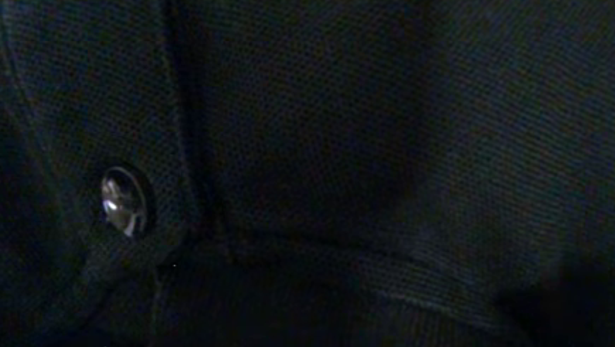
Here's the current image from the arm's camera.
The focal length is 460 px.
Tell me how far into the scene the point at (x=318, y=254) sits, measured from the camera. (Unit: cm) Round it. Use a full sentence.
The depth of the point at (x=318, y=254) is 8 cm.

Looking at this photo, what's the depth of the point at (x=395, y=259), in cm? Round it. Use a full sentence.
Seen from the camera, the point at (x=395, y=259) lies at a depth of 8 cm.

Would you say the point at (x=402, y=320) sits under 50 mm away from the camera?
nope

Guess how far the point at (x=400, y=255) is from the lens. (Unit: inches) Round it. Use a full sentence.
The depth of the point at (x=400, y=255) is 3 in.

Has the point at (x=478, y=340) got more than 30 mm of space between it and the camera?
yep

